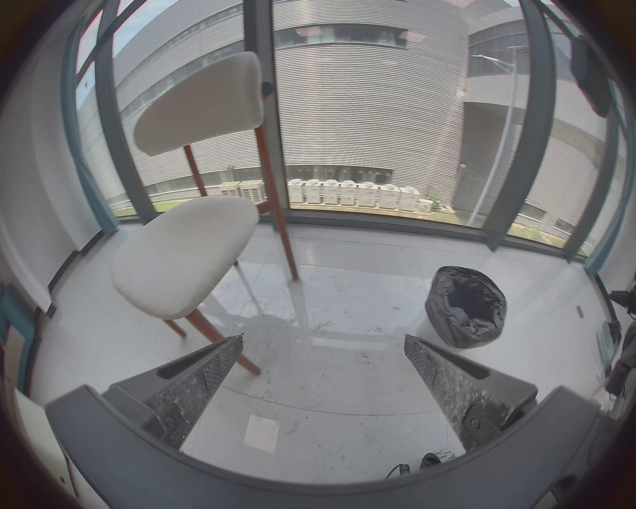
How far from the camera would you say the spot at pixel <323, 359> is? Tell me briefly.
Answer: The spot at pixel <323, 359> lies at roughly 0.532 m from the camera.
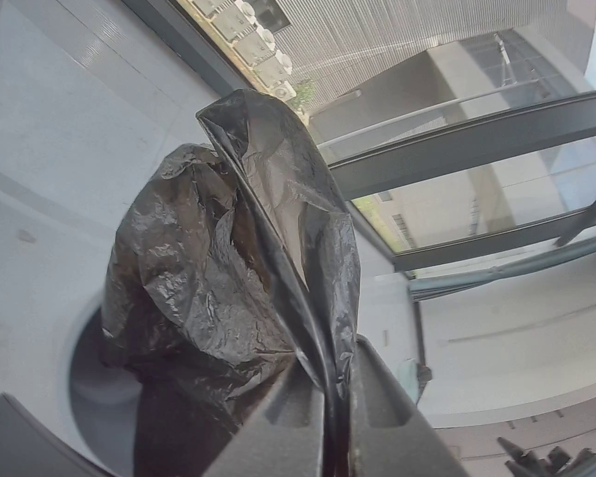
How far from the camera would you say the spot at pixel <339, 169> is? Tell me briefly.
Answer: The spot at pixel <339, 169> lies at roughly 1.000 m from the camera.
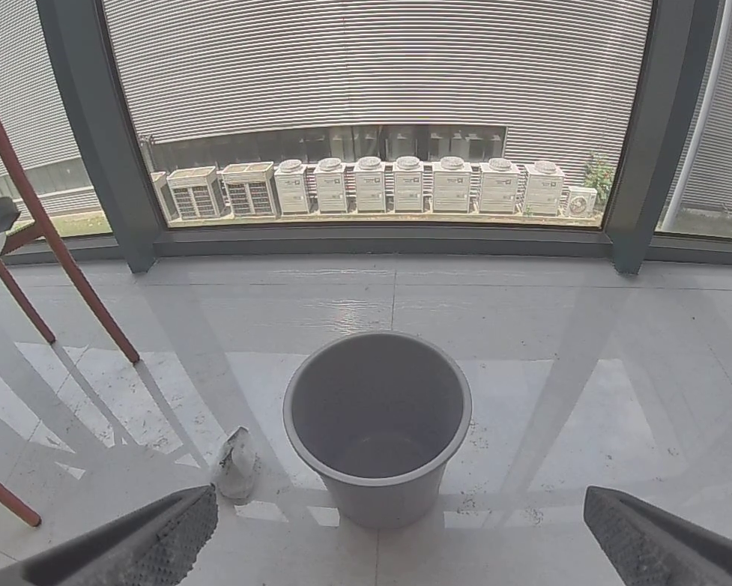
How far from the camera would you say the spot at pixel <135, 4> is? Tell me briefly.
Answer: The spot at pixel <135, 4> lies at roughly 0.774 m from the camera.
